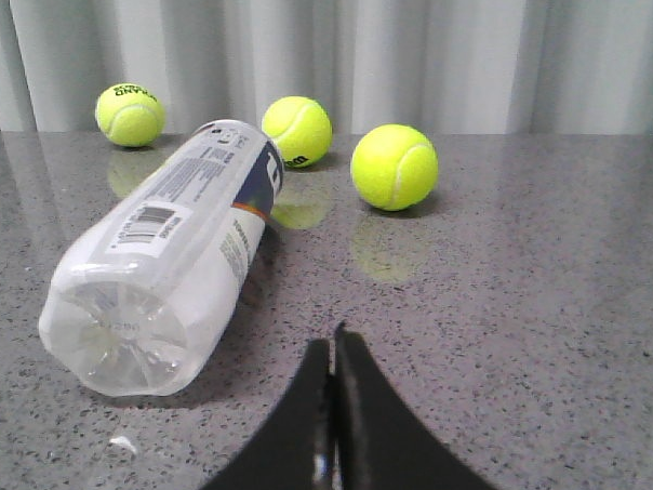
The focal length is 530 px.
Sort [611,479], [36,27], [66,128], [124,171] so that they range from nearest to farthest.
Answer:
[611,479], [124,171], [36,27], [66,128]

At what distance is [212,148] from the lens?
32.0cm

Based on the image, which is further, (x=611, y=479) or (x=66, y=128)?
(x=66, y=128)

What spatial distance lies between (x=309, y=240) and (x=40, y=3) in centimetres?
44.5

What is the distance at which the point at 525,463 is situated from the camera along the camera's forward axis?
0.663 ft

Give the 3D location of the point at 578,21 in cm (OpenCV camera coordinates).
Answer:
(28.6, -25.4, 60.2)

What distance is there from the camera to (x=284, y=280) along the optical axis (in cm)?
32.3

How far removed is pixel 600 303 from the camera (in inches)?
11.89

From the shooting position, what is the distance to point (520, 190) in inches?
18.45

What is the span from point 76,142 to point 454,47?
1.468ft

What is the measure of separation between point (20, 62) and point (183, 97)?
0.608ft

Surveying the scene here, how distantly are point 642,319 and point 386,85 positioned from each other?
0.41m

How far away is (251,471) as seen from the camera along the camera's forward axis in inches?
2.70

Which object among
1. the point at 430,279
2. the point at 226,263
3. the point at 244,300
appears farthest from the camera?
the point at 430,279

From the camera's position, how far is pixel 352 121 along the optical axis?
0.65 m

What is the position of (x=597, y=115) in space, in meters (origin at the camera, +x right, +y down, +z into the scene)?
(0.327, -0.157, 0.644)

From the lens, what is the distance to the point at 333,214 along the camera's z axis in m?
0.42

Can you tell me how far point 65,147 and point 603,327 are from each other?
55.2cm

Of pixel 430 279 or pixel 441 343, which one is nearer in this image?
pixel 441 343

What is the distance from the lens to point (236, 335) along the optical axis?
0.897 feet

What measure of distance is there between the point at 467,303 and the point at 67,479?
8.19 inches

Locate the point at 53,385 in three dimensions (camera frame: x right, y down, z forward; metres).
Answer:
(-0.122, 0.063, 0.242)
